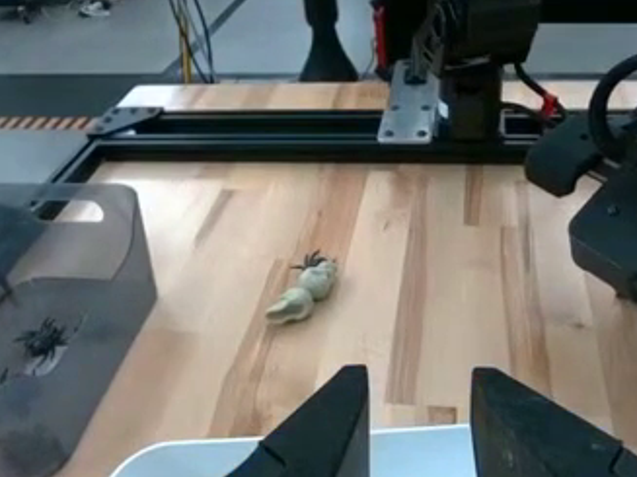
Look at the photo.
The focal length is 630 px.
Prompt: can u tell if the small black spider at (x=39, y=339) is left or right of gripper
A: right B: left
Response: B: left

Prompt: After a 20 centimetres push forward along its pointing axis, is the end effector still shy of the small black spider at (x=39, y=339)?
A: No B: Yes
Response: B: Yes

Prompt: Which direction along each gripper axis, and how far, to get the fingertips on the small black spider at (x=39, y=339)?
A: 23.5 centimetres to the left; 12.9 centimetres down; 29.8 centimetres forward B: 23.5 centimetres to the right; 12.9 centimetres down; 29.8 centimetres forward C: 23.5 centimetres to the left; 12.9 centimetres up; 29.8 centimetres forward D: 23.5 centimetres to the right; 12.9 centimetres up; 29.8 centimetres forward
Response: A: 23.5 centimetres to the left; 12.9 centimetres down; 29.8 centimetres forward

